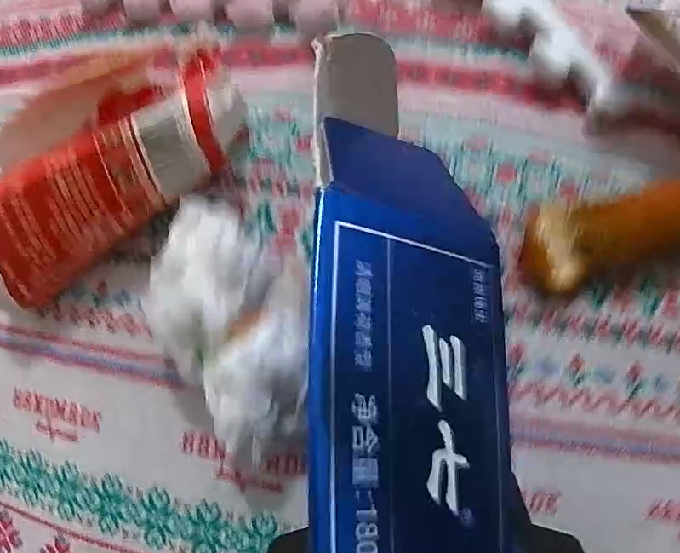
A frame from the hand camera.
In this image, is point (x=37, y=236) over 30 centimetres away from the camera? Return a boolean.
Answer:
False
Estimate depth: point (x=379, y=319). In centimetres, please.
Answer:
8.0 centimetres
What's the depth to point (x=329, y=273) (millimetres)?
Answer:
79 millimetres
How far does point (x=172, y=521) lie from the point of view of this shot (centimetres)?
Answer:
14.0 centimetres
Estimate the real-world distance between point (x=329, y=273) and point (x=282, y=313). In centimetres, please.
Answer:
5.1 centimetres
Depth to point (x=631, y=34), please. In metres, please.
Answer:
0.177 metres
